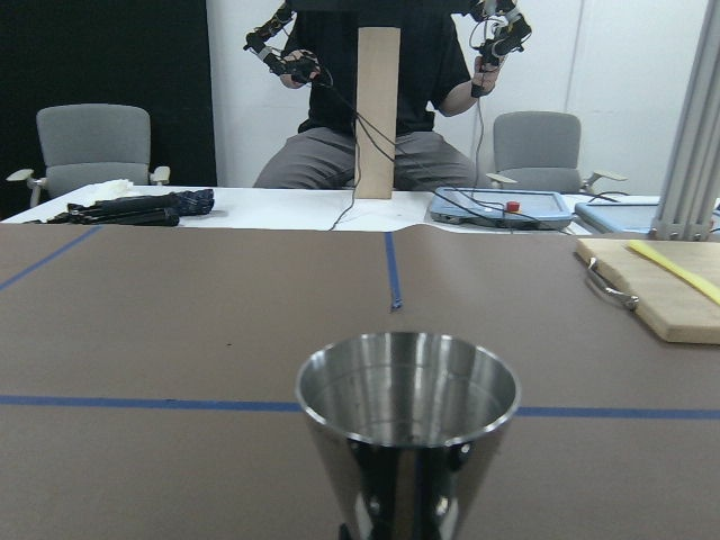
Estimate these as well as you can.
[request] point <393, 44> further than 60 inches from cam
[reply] no
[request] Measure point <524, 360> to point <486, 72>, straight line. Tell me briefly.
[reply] The actual distance between point <524, 360> and point <486, 72> is close to 41.8 inches.
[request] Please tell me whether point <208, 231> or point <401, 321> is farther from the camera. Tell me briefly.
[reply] Of point <208, 231> and point <401, 321>, the one with the larger depth is point <208, 231>.
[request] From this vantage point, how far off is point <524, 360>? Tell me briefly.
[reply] Point <524, 360> has a depth from the camera of 16.7 inches.
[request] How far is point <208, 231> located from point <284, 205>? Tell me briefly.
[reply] Going straight from point <208, 231> to point <284, 205> covers 21.1 inches.
